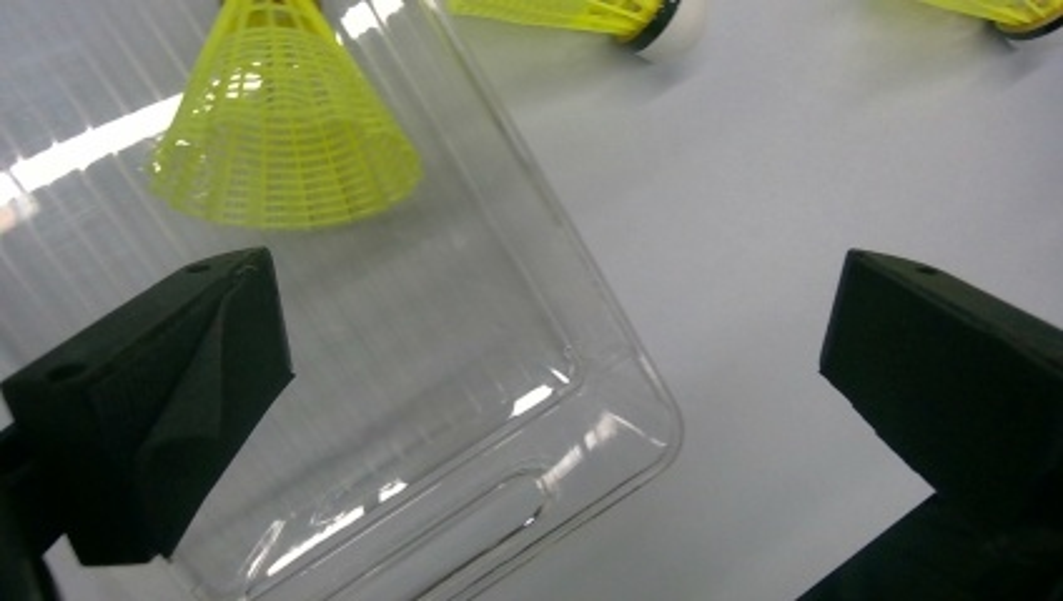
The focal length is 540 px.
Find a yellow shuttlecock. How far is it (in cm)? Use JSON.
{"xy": [287, 156], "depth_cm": 16.3}
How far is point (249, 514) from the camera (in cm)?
17.8
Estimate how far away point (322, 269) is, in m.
0.176
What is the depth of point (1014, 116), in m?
0.225
